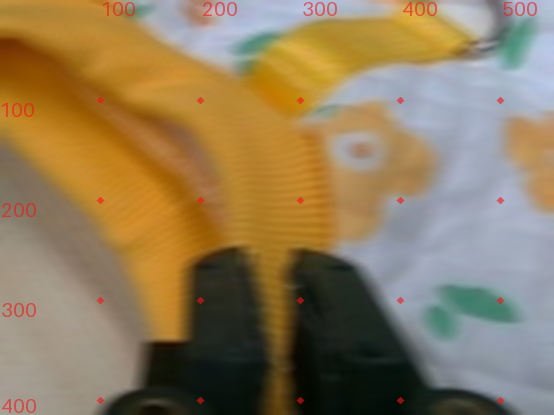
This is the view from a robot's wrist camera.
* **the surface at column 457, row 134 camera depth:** 149 mm
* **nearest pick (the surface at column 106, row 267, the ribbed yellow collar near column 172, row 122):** The ribbed yellow collar near column 172, row 122
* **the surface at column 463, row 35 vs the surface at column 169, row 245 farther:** The surface at column 463, row 35
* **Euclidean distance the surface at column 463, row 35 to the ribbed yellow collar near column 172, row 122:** 83 mm
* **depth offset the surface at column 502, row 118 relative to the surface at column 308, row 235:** 44 mm
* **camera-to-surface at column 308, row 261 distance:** 91 mm
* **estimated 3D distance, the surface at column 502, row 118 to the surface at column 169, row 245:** 78 mm
